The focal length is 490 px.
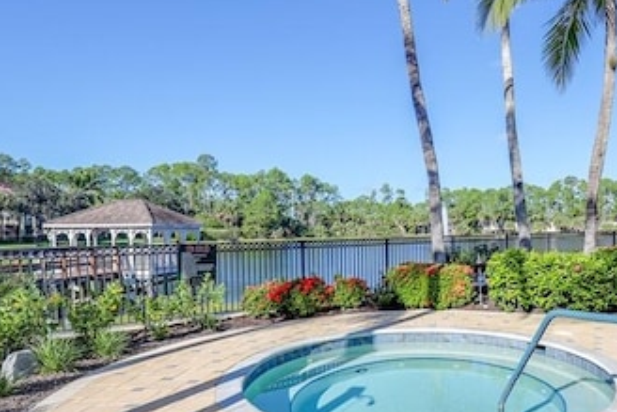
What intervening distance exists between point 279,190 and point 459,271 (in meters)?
50.3

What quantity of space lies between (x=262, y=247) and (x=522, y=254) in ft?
13.9

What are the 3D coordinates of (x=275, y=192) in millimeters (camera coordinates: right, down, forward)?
(-3043, -1232, 57658)

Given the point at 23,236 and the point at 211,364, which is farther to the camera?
the point at 23,236

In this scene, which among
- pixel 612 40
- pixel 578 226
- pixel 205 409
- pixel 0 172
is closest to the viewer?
pixel 205 409

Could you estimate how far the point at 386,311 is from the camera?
26.9ft

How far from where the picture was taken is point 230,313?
8.27 metres

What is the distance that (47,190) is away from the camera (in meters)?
60.6

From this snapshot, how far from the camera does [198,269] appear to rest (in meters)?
8.17

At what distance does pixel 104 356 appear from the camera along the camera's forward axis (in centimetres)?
578

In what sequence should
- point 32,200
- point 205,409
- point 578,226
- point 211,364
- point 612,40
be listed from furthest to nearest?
point 32,200, point 578,226, point 612,40, point 211,364, point 205,409

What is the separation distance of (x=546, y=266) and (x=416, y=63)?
4768mm

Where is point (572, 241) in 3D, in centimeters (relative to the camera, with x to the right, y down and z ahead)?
(904, 122, 1529)

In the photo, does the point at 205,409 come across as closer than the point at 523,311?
Yes

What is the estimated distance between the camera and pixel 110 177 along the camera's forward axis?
70.1 metres

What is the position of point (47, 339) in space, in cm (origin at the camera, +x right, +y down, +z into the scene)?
(-253, 138, 549)

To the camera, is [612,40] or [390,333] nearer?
[390,333]

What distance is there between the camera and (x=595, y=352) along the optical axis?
191 inches

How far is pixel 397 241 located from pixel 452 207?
127 feet

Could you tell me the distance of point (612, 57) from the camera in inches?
337

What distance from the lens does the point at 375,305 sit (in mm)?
8477

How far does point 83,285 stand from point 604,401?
736 centimetres

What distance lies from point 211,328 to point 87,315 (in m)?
1.66
